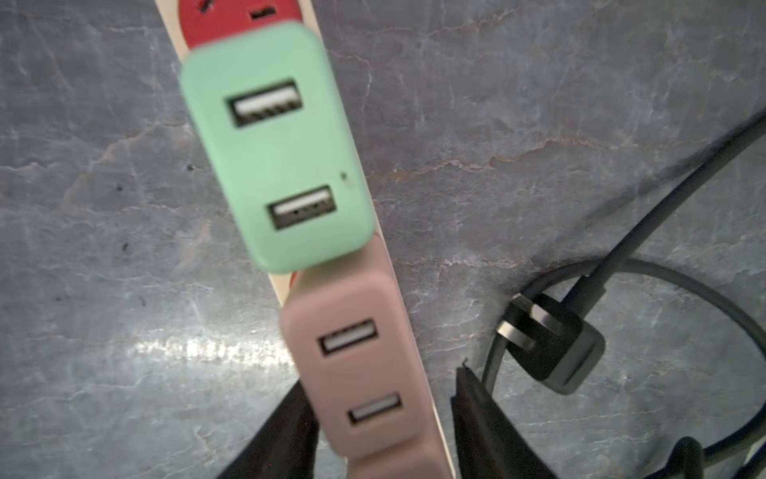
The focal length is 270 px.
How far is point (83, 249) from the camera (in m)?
0.119
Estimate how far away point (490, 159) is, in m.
0.135
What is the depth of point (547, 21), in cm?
12.7
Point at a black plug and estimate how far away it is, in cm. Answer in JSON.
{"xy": [557, 346], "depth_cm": 12.3}
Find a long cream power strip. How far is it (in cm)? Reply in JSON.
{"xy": [429, 441], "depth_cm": 6.5}
